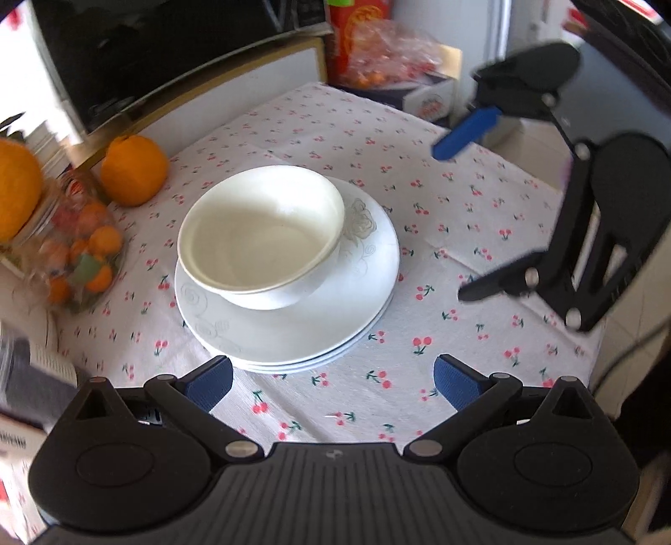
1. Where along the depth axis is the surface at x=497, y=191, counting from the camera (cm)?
Around 30.4 cm
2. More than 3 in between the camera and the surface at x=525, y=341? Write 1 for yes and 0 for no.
1
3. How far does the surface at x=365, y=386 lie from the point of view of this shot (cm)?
Around 21.1 cm
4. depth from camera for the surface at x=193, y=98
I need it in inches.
Around 15.5 in
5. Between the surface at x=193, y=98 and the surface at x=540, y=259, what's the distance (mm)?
Around 504 mm
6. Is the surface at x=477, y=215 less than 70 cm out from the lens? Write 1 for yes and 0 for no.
1
